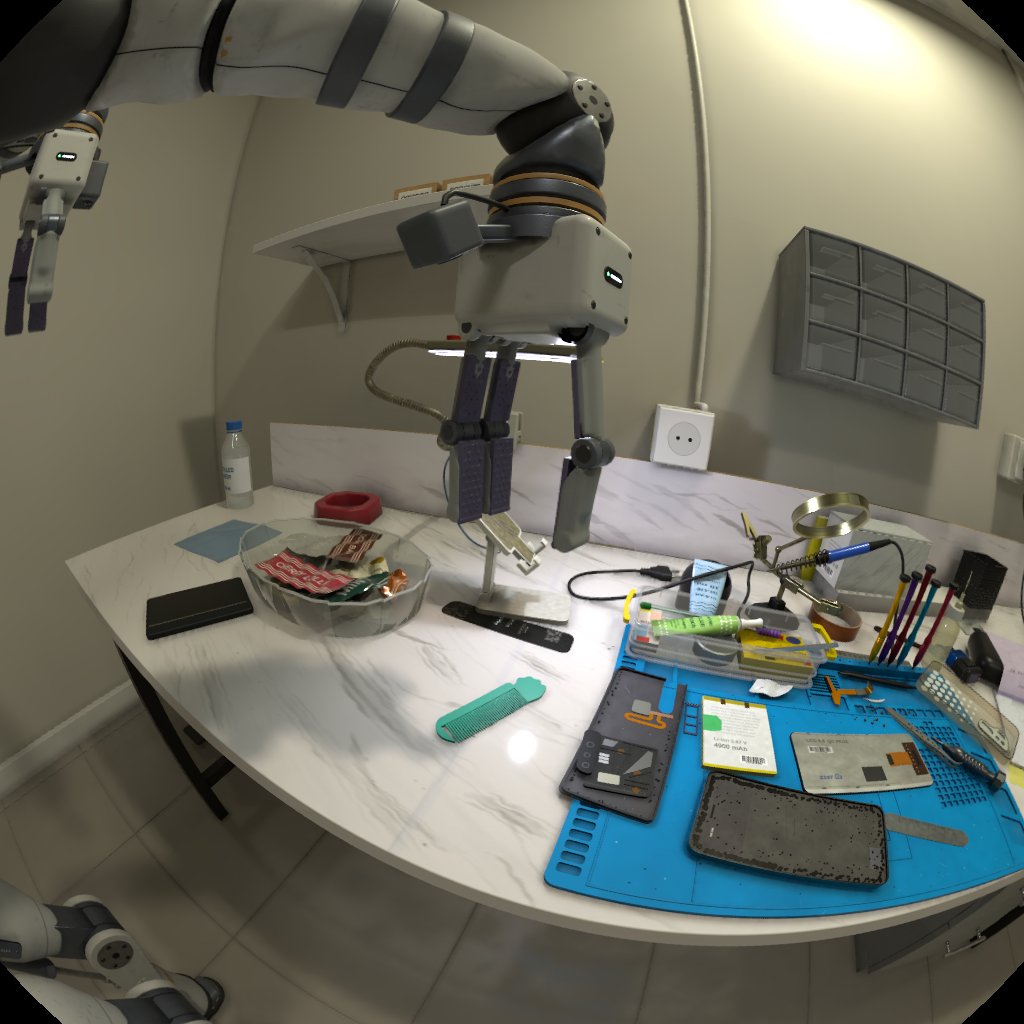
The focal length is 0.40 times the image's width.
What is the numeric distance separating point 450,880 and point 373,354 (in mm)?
967

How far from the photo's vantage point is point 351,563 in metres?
0.469

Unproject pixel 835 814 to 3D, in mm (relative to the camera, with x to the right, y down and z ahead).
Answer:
(231, 216, 170)

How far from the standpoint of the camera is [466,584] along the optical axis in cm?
51.0

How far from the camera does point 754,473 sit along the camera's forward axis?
68.6 centimetres

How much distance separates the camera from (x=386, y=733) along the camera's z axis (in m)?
0.271

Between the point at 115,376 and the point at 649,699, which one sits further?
the point at 115,376

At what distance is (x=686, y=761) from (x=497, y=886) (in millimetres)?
166

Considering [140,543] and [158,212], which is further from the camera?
[158,212]

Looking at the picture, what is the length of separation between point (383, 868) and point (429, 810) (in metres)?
0.805

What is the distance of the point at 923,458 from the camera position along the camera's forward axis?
0.535 metres

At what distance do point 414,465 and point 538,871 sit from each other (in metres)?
0.652

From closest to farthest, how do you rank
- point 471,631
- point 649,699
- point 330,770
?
point 330,770 → point 649,699 → point 471,631

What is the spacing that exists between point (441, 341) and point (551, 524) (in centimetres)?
37.3

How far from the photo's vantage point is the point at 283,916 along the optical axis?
467mm

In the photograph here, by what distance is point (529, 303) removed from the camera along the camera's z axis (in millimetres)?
171

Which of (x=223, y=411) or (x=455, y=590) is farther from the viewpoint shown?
(x=223, y=411)

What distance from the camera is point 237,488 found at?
66.8 centimetres

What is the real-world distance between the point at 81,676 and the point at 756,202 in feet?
6.955

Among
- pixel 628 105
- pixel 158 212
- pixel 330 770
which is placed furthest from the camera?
pixel 158 212

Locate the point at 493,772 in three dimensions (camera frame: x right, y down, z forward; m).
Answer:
(-0.013, 0.182, 0.247)

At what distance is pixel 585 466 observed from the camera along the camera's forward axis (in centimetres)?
18.8

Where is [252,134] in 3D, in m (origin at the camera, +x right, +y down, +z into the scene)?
(-0.927, -1.349, 0.802)
